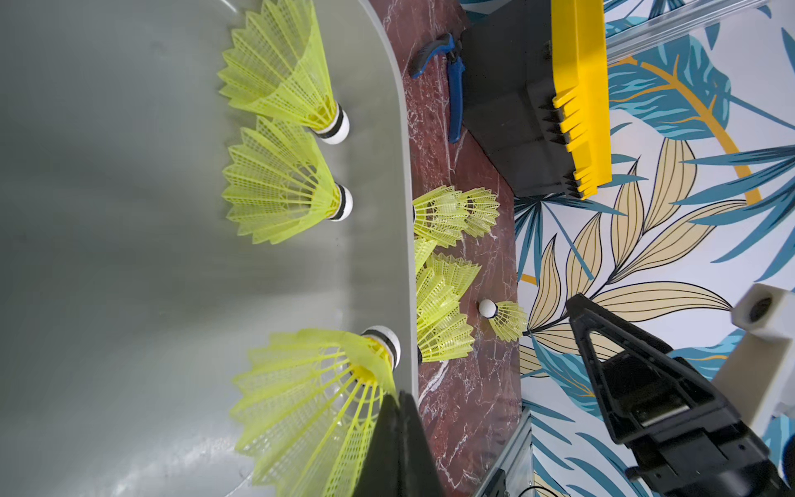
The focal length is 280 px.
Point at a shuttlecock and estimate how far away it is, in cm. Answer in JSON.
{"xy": [288, 80], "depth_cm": 13.9}
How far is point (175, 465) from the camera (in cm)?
13.4
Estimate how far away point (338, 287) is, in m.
0.215
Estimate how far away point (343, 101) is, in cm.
21.3
